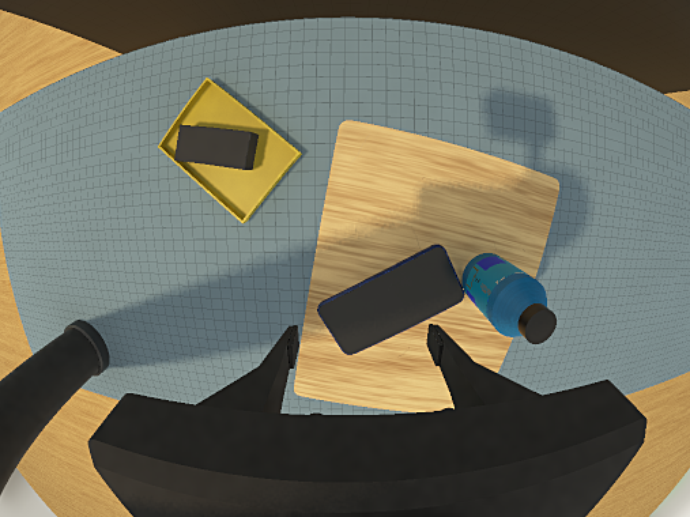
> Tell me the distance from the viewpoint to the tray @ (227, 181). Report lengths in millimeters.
304
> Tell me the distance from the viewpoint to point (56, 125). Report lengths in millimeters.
286
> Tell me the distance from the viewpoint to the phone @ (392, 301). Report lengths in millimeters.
326
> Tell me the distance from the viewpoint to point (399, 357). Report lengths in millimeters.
353
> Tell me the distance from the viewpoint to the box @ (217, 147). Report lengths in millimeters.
270
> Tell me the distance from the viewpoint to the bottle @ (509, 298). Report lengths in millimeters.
233
